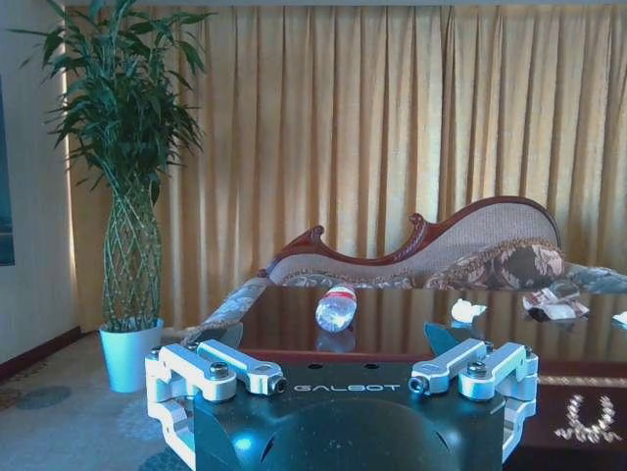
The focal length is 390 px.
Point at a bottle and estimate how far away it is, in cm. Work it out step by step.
Position in the image: (336, 308)
Opposite edges: (316, 308), (356, 308)
Size in the image = 356 − 316 = 40 px
Physical size ≈ 7.3 cm
Distance from the camera = focal length × physical size ÷ size in the image = 390 × 7.3 ÷ 40 = 71.2 cm
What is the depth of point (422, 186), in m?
2.69
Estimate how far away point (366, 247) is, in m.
2.77
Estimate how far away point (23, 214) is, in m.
2.37
